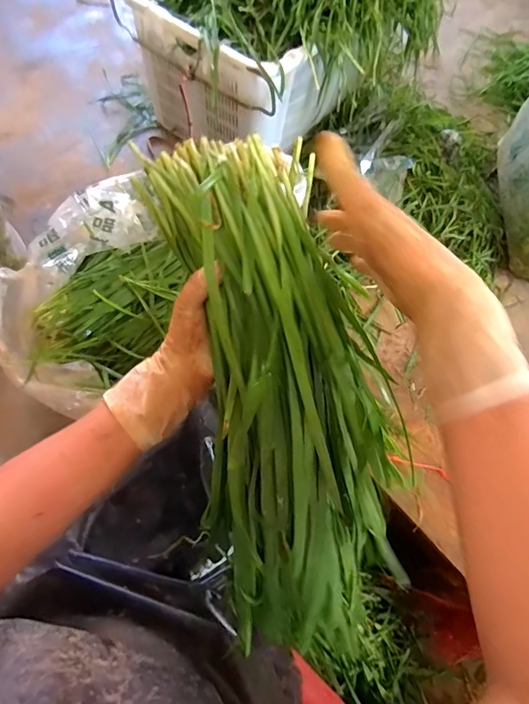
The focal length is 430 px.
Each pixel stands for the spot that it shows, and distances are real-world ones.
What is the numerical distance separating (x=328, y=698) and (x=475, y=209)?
44.35 inches

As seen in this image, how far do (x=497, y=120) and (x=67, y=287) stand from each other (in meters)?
1.521

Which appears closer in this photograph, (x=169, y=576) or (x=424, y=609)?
(x=169, y=576)

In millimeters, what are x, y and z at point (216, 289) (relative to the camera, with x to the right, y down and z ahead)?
(-39, -50, 342)

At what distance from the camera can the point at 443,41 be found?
1590 mm

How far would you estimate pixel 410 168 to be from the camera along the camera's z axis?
114.2 centimetres

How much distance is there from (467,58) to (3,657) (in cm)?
206.0

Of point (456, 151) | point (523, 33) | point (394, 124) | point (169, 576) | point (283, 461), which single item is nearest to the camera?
point (283, 461)

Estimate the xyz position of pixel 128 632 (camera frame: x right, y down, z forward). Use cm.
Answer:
(-12.1, 24.9, 37.9)

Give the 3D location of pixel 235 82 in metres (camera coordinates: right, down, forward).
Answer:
(-0.064, -0.583, 0.925)

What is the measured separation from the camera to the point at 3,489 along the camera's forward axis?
1.142ft

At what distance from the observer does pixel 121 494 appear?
493mm

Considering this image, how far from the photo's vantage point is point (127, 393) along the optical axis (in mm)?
377

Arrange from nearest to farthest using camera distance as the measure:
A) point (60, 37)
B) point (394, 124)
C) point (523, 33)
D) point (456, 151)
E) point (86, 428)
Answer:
point (86, 428) < point (394, 124) < point (456, 151) < point (60, 37) < point (523, 33)

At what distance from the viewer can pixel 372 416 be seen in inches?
14.29

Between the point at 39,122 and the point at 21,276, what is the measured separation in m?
0.893

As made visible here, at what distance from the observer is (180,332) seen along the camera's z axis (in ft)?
1.207

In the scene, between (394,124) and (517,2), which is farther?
(517,2)

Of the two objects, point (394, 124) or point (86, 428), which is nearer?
point (86, 428)

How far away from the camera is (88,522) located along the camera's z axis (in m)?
0.484

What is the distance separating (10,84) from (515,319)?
5.213ft

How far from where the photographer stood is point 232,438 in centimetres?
32.1

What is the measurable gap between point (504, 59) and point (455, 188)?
0.903 metres
